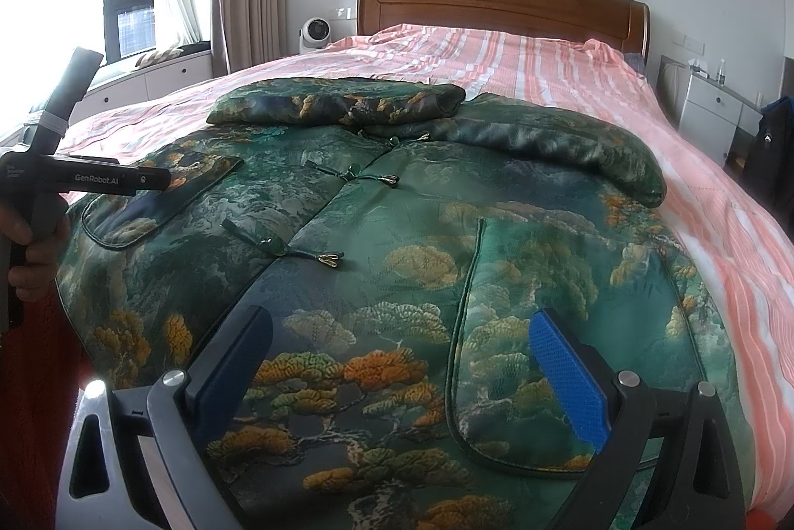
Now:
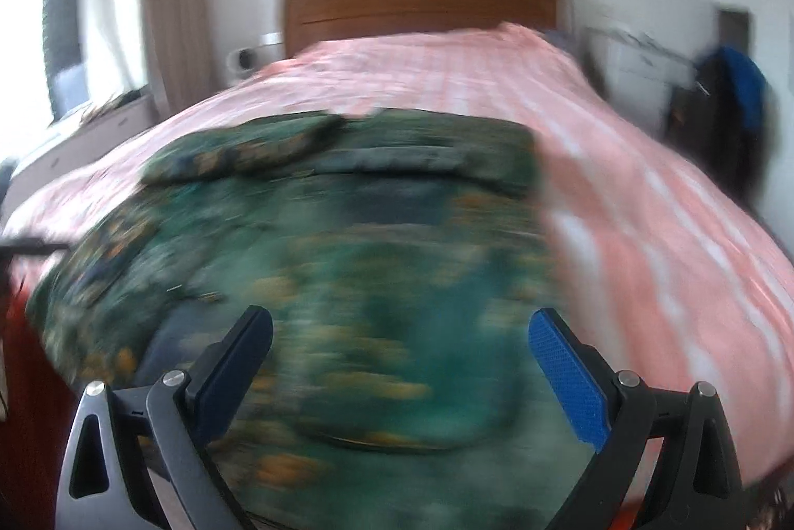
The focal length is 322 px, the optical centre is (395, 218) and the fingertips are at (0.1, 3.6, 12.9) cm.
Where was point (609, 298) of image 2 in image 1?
[731, 321]
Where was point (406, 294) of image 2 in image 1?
[582, 288]
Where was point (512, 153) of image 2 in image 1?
[641, 158]
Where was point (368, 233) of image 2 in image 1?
[526, 213]
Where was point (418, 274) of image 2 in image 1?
[588, 266]
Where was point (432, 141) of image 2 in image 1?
[566, 130]
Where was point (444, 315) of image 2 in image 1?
[624, 316]
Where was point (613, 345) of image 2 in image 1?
[738, 367]
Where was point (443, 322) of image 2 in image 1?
[624, 323]
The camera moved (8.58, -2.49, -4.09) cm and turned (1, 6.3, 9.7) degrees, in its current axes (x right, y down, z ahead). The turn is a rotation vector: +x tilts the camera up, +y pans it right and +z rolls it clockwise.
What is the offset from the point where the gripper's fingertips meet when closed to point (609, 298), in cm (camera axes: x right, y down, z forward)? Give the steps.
Same point in image 1: (731, 321)
Lens distortion: too large to triangulate
Depth by eye ~ 19.6 cm
Right of the camera ~ 16.0 cm
Down from the camera ~ 5.9 cm
From the fingertips = (right, down, depth) - fingertips = (16.0, 5.9, 19.6) - (0.1, 3.6, 12.9) = (15.9, 2.3, 6.7) cm
Is that point where the fingertips would close? no
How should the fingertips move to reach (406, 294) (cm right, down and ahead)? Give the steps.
Same point in image 1: (582, 288)
Lens distortion: too large to triangulate
Depth by eye ~ 20.9 cm
Right of the camera = (x - centre x) * depth / focal length = (406 - 395) * 20.9 / 322 = 0.7 cm
Down from the camera = (y - centre y) * depth / focal length = (294 - 218) * 20.9 / 322 = 4.9 cm
From the fingertips = (right, down, depth) - fingertips = (0.7, 4.9, 20.9) - (0.1, 3.6, 12.9) = (0.6, 1.3, 8.0) cm
Is that point where the fingertips would close? no
